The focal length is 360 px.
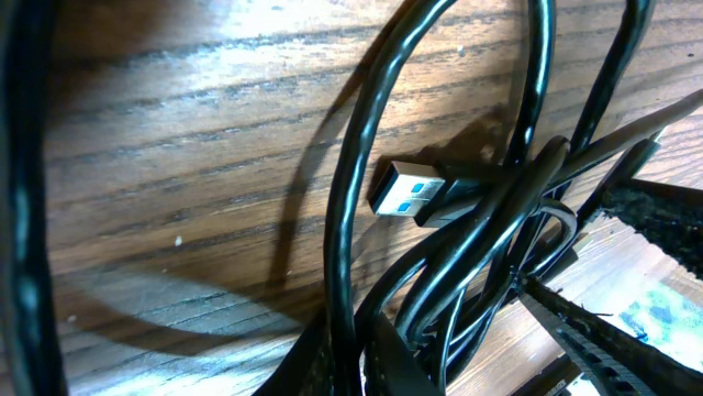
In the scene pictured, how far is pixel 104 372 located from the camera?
0.212 ft

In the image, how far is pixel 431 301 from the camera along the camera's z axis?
0.260ft

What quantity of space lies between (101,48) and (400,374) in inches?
2.45

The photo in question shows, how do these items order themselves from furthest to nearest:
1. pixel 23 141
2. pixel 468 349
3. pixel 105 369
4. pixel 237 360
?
pixel 468 349 > pixel 237 360 > pixel 105 369 > pixel 23 141

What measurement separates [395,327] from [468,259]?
2.5cm

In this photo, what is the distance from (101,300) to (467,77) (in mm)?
78

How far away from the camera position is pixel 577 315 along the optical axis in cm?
10.5

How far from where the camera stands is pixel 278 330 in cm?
8.7

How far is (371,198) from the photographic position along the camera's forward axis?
0.08 meters

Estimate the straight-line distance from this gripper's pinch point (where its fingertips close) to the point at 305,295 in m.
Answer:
0.02

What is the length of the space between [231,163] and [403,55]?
0.03m

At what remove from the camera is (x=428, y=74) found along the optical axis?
0.07 meters

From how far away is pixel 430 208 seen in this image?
0.08 m

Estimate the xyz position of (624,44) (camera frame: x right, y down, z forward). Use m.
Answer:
(0.069, -0.039, 0.089)

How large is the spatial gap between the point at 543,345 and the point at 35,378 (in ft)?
1.28

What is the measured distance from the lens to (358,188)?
0.214 ft

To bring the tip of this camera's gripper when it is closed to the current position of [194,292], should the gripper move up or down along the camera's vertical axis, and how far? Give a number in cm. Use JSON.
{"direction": "up", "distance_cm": 1.7}

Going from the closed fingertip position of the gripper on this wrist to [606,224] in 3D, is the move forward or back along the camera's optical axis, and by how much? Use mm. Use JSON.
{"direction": "forward", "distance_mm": 119}

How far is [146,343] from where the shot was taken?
0.217 ft

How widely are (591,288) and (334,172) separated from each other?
1.123ft

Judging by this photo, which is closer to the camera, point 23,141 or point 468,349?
point 23,141

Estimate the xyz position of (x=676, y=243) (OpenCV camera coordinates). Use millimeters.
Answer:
(111, 15, 122)

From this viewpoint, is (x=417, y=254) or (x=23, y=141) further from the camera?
(x=417, y=254)

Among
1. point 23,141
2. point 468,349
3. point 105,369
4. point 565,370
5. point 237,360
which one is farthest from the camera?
point 565,370

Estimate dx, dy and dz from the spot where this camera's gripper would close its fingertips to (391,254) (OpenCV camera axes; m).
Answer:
(0.011, -0.019, 0.001)

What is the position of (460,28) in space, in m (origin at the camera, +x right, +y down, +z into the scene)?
(0.020, -0.032, 0.066)
